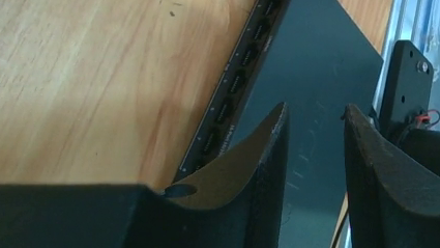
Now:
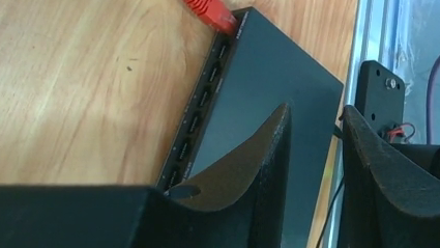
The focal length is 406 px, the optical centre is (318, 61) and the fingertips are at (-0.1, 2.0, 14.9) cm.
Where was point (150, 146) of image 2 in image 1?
[186, 104]
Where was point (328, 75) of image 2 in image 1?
[370, 47]
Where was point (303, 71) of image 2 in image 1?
[347, 39]
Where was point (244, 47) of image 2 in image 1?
[294, 5]
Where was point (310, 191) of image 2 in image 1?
[340, 171]
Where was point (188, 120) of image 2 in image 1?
[229, 80]
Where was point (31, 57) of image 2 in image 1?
out of view
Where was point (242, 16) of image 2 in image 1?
out of view
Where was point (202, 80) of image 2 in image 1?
[246, 37]
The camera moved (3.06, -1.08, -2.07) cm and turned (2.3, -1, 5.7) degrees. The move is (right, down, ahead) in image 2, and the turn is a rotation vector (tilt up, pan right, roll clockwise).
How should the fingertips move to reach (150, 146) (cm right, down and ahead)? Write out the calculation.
In image 1: (186, 104)
Lens distortion: small
Without the rotation = (186, 104) rotated by (-2.3, 1, -5.7) degrees = (199, 133)
Disparity in x = 199 - 150 = 49 px
Pixels from centre = 199 - 318 = -119 px
Depth = (focal length * move right - pixels from centre * move ahead) / disparity = (406 * 3.06 - (-119) * (-2.07)) / 49 = (1242.36 - 246.33) / 49 = 996.03 / 49 = 20.3 cm
Right of the camera = (x - centre x) * depth / focal length = (150 - 318) * 20.3 / 406 = -8.4 cm
Down from the camera = (y - centre y) * depth / focal length = (146 - 61) * 20.3 / 406 = 4.2 cm
Offset = (right, down, depth) - fingertips = (-8.4, 4.2, 20.3) - (-0.1, 2.0, 14.9) = (-8.3, 2.2, 5.4) cm
Between the fingers? no
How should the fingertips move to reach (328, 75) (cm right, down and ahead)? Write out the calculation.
In image 1: (370, 47)
Lens distortion: small
Without the rotation = (370, 47) rotated by (-2.3, 1, -5.7) degrees = (376, 58)
Disparity in x = 376 - 328 = 48 px
Pixels from centre = 376 - 318 = 58 px
Depth = (focal length * move right - pixels from centre * move ahead) / disparity = (406 * 3.06 - 58 * (-2.07)) / 48 = (1242.36 - (-120.06)) / 48 = 1362.42 / 48 = 28.4 cm
Right of the camera = (x - centre x) * depth / focal length = (328 - 318) * 28.4 / 406 = 0.7 cm
Down from the camera = (y - centre y) * depth / focal length = (75 - 61) * 28.4 / 406 = 1.0 cm
Offset = (right, down, depth) - fingertips = (0.7, 1.0, 28.4) - (-0.1, 2.0, 14.9) = (0.8, -1.0, 13.5) cm
Between the fingers? no
